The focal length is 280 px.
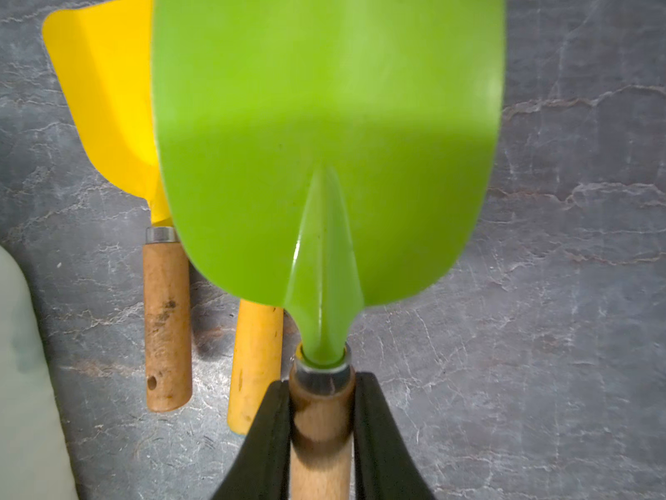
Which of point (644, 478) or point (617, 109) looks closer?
point (617, 109)

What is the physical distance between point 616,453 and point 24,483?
0.32 metres

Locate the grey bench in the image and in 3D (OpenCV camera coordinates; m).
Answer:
[575, 303], at (0.120, 0.025, 0.145)

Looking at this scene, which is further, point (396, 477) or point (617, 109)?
point (617, 109)

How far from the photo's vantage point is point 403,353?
0.16 metres

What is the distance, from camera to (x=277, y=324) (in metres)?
0.14

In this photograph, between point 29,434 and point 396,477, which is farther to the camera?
point 29,434

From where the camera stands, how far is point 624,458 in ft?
0.50

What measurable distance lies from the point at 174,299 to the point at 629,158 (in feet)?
0.75

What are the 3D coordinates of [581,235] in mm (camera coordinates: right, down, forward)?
(119, -7, 140)

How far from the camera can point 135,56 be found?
12.7 centimetres

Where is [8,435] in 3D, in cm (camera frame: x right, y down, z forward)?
(-17.7, 9.4, 14.6)

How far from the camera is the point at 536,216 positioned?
14.1cm

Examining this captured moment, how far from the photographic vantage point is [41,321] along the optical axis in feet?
0.58

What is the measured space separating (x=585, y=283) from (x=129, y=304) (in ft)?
0.82

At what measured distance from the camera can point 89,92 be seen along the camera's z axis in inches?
5.31

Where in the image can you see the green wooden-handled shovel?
[324,129]

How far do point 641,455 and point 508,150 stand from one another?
0.16 meters

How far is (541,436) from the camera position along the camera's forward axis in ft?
0.51
